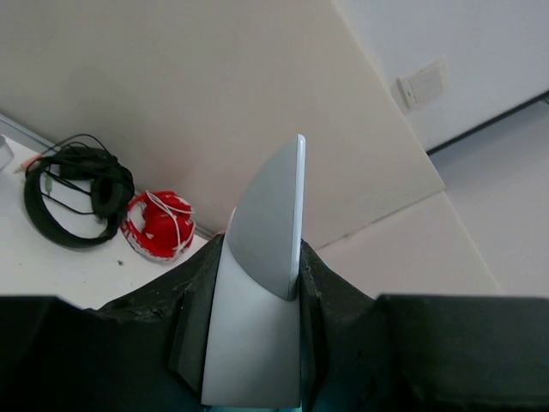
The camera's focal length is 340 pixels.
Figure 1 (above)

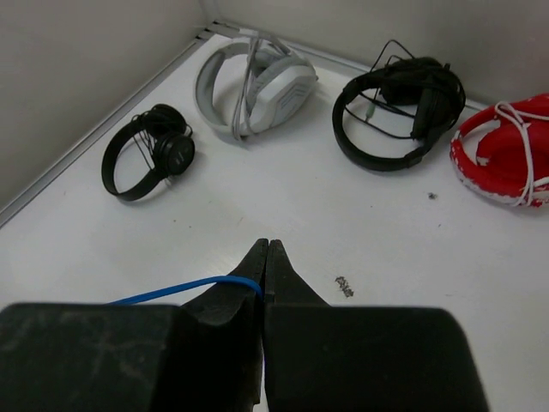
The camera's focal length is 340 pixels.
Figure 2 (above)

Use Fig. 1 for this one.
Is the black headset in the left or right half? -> Left.
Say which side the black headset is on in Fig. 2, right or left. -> Right.
